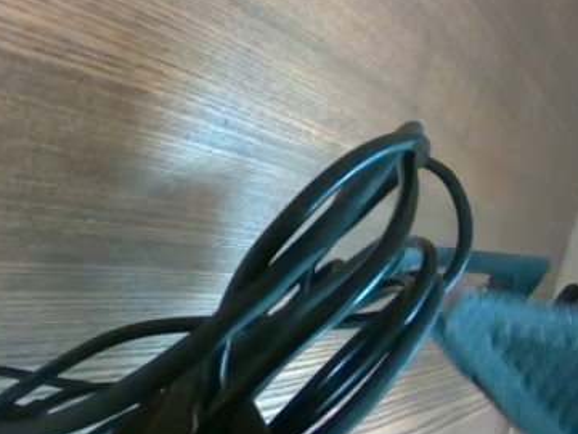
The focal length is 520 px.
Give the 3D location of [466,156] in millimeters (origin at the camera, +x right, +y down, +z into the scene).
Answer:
(154, -53, 489)

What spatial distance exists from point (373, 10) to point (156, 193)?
0.618 feet

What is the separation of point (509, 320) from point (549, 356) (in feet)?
0.052

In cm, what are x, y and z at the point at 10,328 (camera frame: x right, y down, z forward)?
(-11.4, 4.6, 19.8)

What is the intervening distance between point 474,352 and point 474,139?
0.355 meters

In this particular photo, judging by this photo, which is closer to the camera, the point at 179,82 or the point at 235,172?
the point at 179,82

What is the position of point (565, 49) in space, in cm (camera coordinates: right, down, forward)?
(29.5, -18.1, 61.1)

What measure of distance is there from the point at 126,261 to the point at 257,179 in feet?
0.296

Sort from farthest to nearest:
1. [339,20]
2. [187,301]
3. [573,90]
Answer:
[573,90] → [339,20] → [187,301]

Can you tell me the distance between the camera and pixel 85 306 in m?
0.223

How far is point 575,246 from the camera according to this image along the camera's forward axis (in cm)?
83.7

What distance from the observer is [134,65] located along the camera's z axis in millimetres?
216

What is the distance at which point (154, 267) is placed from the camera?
9.80 inches

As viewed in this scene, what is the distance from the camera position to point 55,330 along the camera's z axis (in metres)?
0.214

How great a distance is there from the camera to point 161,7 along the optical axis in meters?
0.220

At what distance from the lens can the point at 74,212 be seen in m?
0.209

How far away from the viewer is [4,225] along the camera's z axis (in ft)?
0.614

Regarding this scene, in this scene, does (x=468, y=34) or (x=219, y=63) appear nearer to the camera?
(x=219, y=63)

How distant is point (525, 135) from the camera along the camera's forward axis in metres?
0.588

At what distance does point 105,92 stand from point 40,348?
0.113m

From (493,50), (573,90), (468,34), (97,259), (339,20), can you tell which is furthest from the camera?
(573,90)

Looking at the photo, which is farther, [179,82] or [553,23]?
[553,23]
